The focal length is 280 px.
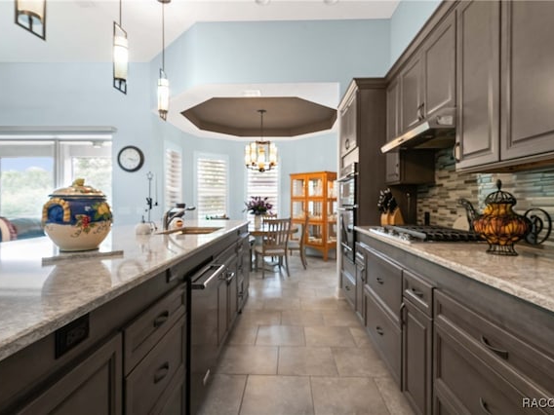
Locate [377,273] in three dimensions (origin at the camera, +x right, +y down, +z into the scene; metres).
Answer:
(0.75, 0.48, 2.06)

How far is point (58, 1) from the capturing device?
334 centimetres

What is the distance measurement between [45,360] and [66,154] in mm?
5425

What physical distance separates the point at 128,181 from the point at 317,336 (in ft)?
12.4

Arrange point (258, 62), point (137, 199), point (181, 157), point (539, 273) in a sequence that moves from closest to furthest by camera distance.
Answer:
point (539, 273)
point (258, 62)
point (137, 199)
point (181, 157)

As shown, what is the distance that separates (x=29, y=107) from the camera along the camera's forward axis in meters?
4.61

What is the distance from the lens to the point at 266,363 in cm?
209

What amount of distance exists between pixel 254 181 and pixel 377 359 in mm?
4951

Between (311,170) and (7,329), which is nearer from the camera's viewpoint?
(7,329)

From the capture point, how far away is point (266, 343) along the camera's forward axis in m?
2.38

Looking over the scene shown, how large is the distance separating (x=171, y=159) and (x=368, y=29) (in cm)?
386

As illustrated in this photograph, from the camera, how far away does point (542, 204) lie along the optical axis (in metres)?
1.38

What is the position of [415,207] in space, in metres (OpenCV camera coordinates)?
(1.39, 0.00, 2.80)

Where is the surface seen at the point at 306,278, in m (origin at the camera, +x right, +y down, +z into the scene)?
(0.47, 1.11, 4.40)

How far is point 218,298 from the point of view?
75.5 inches

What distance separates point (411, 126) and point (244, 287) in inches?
89.1

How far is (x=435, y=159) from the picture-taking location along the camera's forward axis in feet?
8.30

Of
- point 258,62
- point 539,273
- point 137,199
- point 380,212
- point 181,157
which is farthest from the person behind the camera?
point 181,157

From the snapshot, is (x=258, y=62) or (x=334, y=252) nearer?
(x=258, y=62)

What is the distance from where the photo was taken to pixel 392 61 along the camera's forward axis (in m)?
3.40

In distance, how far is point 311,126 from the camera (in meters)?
6.00

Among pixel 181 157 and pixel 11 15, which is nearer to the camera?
pixel 11 15

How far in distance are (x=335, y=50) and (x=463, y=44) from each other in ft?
7.08
